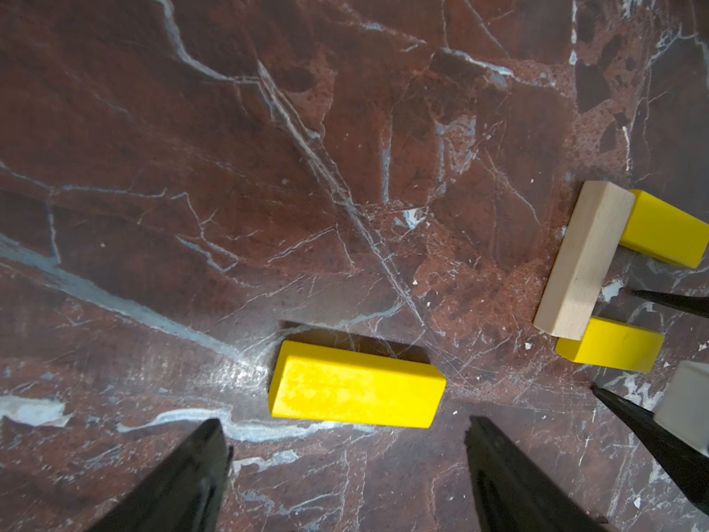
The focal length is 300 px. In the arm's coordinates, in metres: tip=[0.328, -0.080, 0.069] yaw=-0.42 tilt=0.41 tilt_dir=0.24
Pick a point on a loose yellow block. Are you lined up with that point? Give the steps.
Loose yellow block: at (357, 387)
Spot straight below the gripper: (315, 362)
Offset right in the image ≈ 0.020 m
Offset up in the image ≈ -0.016 m
Image right, in the arm's axes = (cos(yaw), sin(yaw)) = (cos(-0.42), sin(-0.42)) = (0.913, -0.408)
Image up, in the arm's axes = (-sin(yaw), cos(yaw)) = (0.408, 0.913)
Move = offset right × image right + offset up × image up = 0.020 × (0.913, -0.408) + (-0.016) × (0.408, 0.913) = (0.012, -0.023) m
New position = tip + move = (0.328, -0.080) + (0.012, -0.023) = (0.340, -0.103) m
Distance to move = √(0.012² + (-0.023)²) = 0.026 m
Lined up (within 0.02 m)? 0.026 ≥ 0.02, so no
